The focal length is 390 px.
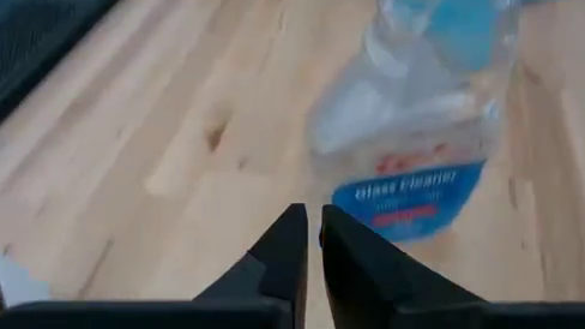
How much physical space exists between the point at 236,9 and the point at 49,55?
0.758 feet

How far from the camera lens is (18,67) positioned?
16.72 inches

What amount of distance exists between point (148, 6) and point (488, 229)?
1.586ft

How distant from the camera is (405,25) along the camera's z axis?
164mm

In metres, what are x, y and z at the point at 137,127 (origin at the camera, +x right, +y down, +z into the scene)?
(-0.152, -0.036, 0.375)

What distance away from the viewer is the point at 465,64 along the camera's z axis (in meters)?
0.181

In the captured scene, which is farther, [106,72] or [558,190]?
[106,72]

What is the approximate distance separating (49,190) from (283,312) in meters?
0.365

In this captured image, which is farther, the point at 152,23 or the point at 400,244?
the point at 152,23

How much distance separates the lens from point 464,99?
19.4 centimetres

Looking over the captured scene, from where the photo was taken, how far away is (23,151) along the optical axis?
1.189ft

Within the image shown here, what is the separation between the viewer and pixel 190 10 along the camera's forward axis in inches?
19.74

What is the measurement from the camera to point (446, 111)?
195 millimetres

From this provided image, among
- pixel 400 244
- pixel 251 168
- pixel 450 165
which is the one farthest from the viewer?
pixel 251 168

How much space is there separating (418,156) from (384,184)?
0.087 ft

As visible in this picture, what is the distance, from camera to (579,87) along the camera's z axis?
0.386 m

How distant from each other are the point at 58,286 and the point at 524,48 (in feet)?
1.638

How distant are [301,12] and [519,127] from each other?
28.2cm

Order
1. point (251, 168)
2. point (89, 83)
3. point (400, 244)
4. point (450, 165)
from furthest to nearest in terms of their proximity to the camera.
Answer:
1. point (89, 83)
2. point (251, 168)
3. point (400, 244)
4. point (450, 165)

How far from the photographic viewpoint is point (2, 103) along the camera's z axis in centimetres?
39.0

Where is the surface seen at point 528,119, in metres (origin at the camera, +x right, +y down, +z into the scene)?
(0.217, -0.042, 0.362)

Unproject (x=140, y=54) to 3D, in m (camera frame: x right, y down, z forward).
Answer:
(-0.179, -0.129, 0.447)

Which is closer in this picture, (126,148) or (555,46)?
(126,148)
